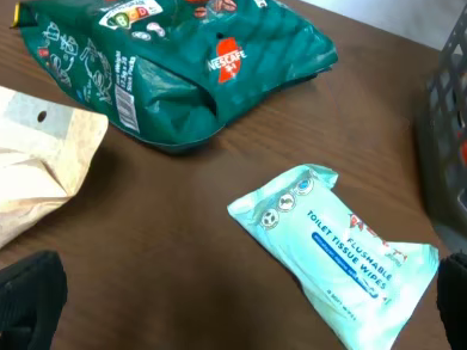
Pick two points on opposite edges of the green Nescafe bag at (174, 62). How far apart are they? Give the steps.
True span: about 23.1 cm
Edges: (58, 84), (325, 35)
Span in the image = sqrt((325 - 58)^2 + (84 - 35)^2) = 271 px
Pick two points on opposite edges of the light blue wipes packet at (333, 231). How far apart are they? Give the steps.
True span: about 11.5 cm
Edges: (283, 173), (408, 317)
Span in the image = sqrt((408 - 283)^2 + (317 - 173)^2) = 191 px
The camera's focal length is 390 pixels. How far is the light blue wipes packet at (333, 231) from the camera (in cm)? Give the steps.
Depth = focal length * true span / span in the image = 390 * 11.5 / 191 = 23.5 cm
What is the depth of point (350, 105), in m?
0.42
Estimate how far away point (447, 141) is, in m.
0.32
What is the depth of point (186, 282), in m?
0.23
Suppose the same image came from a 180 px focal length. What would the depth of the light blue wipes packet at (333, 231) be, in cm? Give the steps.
Depth = focal length * true span / span in the image = 180 * 11.5 / 191 = 10.8 cm
